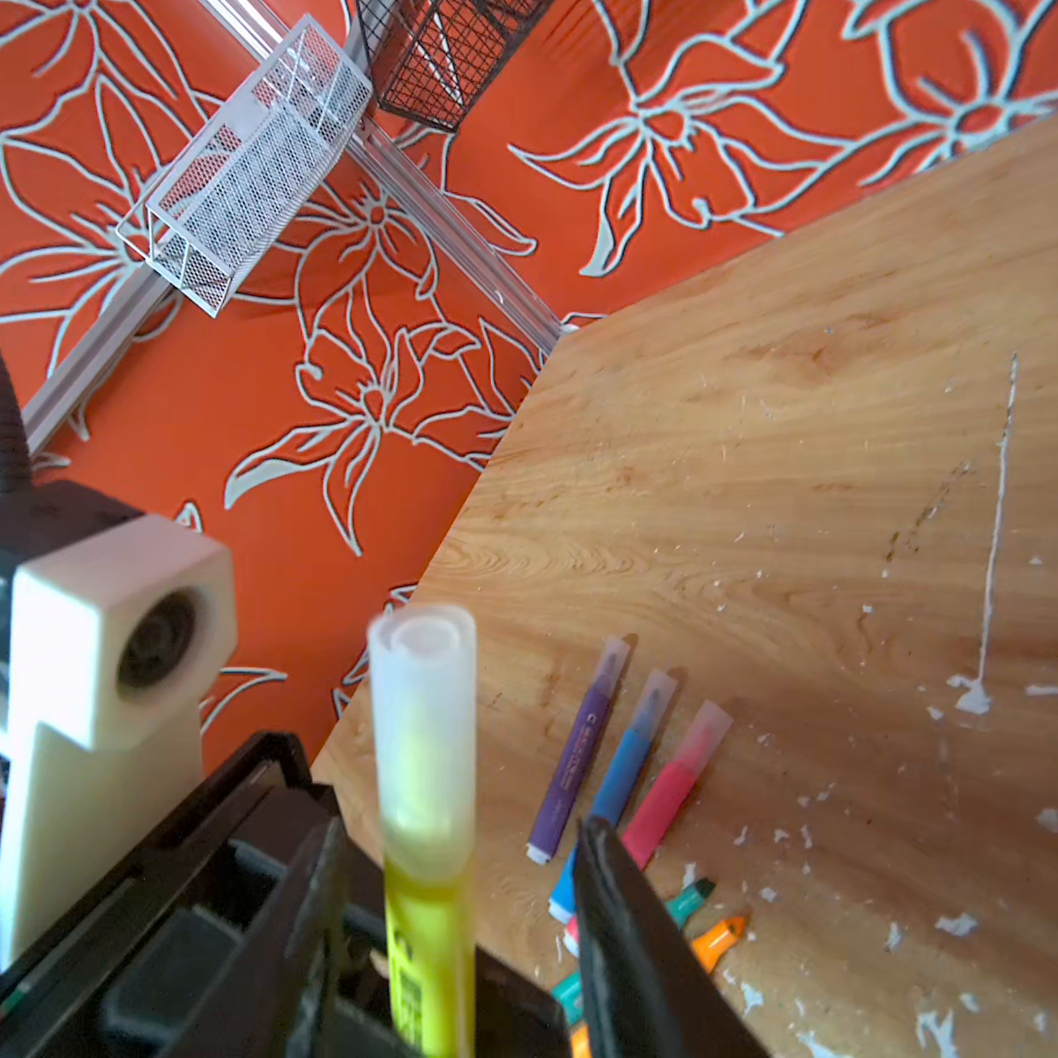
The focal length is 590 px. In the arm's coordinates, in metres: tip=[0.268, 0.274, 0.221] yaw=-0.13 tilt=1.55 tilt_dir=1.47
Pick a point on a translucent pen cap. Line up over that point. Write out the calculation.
Translucent pen cap: at (437, 689)
Spot straight below the gripper: (455, 850)
Gap right in the picture ≈ 0.021 m (measured parallel to the ground, though from here the point appears left of the landing spot)
Gap up in the picture ≈ 0.003 m
Picture right, in the arm's axes = (cos(yaw), sin(yaw)) = (cos(-0.13), sin(-0.13)) = (0.992, -0.130)
Picture up, in the arm's axes = (-sin(yaw), cos(yaw)) = (0.130, 0.992)
Move = gap right × picture right + gap up × picture up = 0.021 × (0.992, -0.130) + 0.003 × (0.130, 0.992) = (0.021, 0.000) m
Goal = tip + move = (0.268, 0.274) + (0.021, 0.000) = (0.289, 0.274) m
Length of the move = √(0.021² + 0.000²) = 0.021 m
Lined up before the move (within 0.02 m)? 0.021 ≥ 0.02, so no
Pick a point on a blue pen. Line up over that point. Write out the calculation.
Blue pen: at (625, 769)
Spot straight below the gripper: (455, 850)
Gap right in the picture ≈ -0.072 m (measured parallel to the ground, though from here the point appears right of the landing spot)
Gap up in the picture ≈ 0.161 m
Picture right, in the arm's axes = (cos(yaw), sin(yaw)) = (cos(-0.13), sin(-0.13)) = (0.992, -0.130)
Picture up, in the arm's axes = (-sin(yaw), cos(yaw)) = (0.130, 0.992)
Move = gap right × picture right + gap up × picture up = -0.072 × (0.992, -0.130) + 0.161 × (0.130, 0.992) = (-0.050, 0.169) m
Goal = tip + move = (0.268, 0.274) + (-0.050, 0.169) = (0.218, 0.443) m
Length of the move = √((-0.050)² + 0.169²) = 0.176 m
Lined up before the move (within 0.02 m)? 0.176 ≥ 0.02, so no
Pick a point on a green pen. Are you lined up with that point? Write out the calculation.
Green pen: at (689, 901)
Spot straight below the gripper: (455, 850)
Gap right in the picture ≈ -0.063 m (measured parallel to the ground, though from here the point appears right of the landing spot)
Gap up in the picture ≈ 0.093 m (measured parallel to the ground, though from here the point appears below the landing spot)
Picture right, in the arm's axes = (cos(yaw), sin(yaw)) = (cos(-0.13), sin(-0.13)) = (0.992, -0.130)
Picture up, in the arm's axes = (-sin(yaw), cos(yaw)) = (0.130, 0.992)
Move = gap right × picture right + gap up × picture up = -0.063 × (0.992, -0.130) + 0.093 × (0.130, 0.992) = (-0.050, 0.100) m
Goal = tip + move = (0.268, 0.274) + (-0.050, 0.100) = (0.218, 0.374) m
Length of the move = √((-0.050)² + 0.100²) = 0.112 m
Lined up (within 0.02 m)? 0.112 ≥ 0.02, so no
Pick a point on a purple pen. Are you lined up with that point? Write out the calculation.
Purple pen: at (596, 707)
Spot straight below the gripper: (455, 850)
Gap right in the picture ≈ -0.081 m (measured parallel to the ground, though from here the point appears right of the landing spot)
Gap up in the picture ≈ 0.208 m
Picture right, in the arm's axes = (cos(yaw), sin(yaw)) = (cos(-0.13), sin(-0.13)) = (0.992, -0.130)
Picture up, in the arm's axes = (-sin(yaw), cos(yaw)) = (0.130, 0.992)
Move = gap right × picture right + gap up × picture up = -0.081 × (0.992, -0.130) + 0.208 × (0.130, 0.992) = (-0.053, 0.217) m
Goal = tip + move = (0.268, 0.274) + (-0.053, 0.217) = (0.215, 0.491) m
Length of the move = √((-0.053)² + 0.217²) = 0.223 m
Lined up (within 0.02 m)? 0.223 ≥ 0.02, so no
